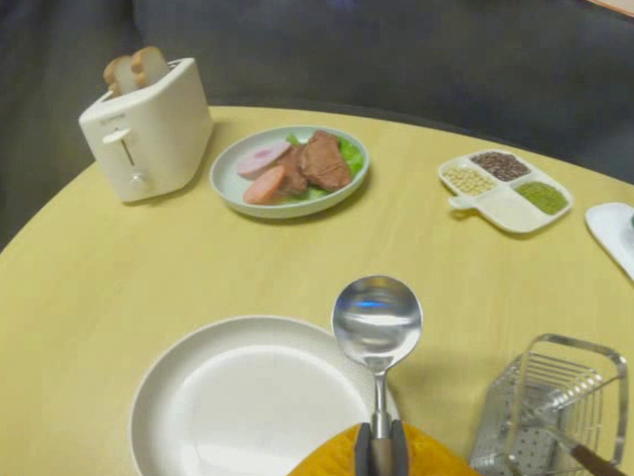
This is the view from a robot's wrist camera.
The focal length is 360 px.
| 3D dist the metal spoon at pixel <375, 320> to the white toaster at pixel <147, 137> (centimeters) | 40.3 |
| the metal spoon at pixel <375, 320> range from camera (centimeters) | 16.3 |
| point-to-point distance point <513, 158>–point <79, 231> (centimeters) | 67.0 |
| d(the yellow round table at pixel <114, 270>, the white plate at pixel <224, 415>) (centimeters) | 26.3 |
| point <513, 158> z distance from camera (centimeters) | 47.7 |
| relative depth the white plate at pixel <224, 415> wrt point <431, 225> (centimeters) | -14.6 |
